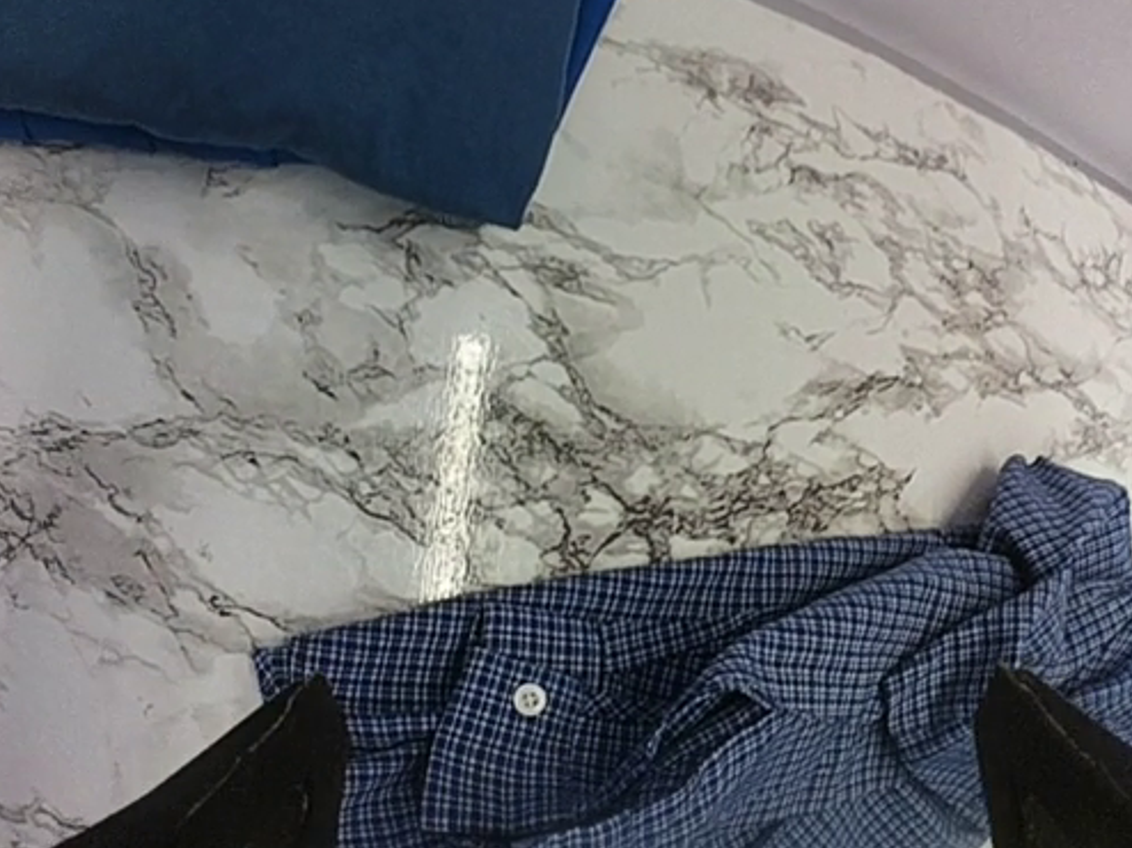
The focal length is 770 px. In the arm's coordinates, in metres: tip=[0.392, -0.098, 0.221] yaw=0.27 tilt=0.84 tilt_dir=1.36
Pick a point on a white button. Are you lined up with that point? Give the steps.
White button: at (530, 697)
Where the gripper would land, going straight down: (414, 615)
Gap right in the image ≈ 0.041 m
Gap up in the image ≈ -0.029 m
Image right, in the arm's axes = (cos(yaw), sin(yaw)) = (cos(0.27), sin(0.27)) = (0.964, 0.267)
Image up, in the arm's axes = (-sin(yaw), cos(yaw)) = (-0.267, 0.964)
Move = gap right × image right + gap up × image up = 0.041 × (0.964, 0.267) + (-0.029) × (-0.267, 0.964) = (0.047, -0.017) m
New position = tip + move = (0.392, -0.098) + (0.047, -0.017) = (0.439, -0.115) m
Length of the move = √(0.047² + (-0.017)²) = 0.050 m
Lined up (within 0.02 m)? 0.050 ≥ 0.02, so no
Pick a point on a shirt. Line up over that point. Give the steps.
Shirt: at (755, 704)
Where the gripper would land, going straight down: (414, 615)
Gap right in the image ≈ 0.119 m
Gap up in the image ≈ -0.034 m
Image right, in the arm's axes = (cos(yaw), sin(yaw)) = (cos(0.27), sin(0.27)) = (0.964, 0.267)
Image up, in the arm's axes = (-sin(yaw), cos(yaw)) = (-0.267, 0.964)
Move = gap right × image right + gap up × image up = 0.119 × (0.964, 0.267) + (-0.034) × (-0.267, 0.964) = (0.124, -0.001) m
New position = tip + move = (0.392, -0.098) + (0.124, -0.001) = (0.516, -0.099) m
Length of the move = √(0.124² + (-0.001)²) = 0.124 m
Lined up already (within 0.02 m)? 0.124 ≥ 0.02, so no
